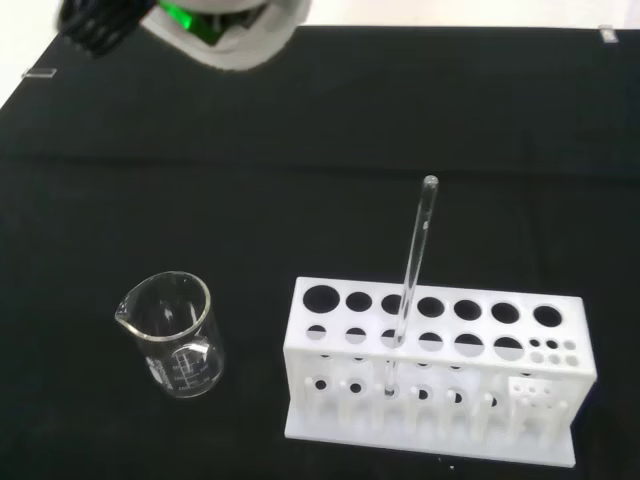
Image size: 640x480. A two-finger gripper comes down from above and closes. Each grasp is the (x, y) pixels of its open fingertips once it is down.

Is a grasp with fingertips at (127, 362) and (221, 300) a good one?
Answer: Yes

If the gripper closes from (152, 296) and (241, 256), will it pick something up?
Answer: No

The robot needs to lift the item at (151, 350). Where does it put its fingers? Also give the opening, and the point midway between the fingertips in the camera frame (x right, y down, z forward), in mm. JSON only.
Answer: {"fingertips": [[115, 348], [222, 307]], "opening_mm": 90, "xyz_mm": [-125, 71, 504]}

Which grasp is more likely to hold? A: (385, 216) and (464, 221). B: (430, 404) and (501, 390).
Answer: A

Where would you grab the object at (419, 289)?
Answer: [[436, 245], [441, 195]]

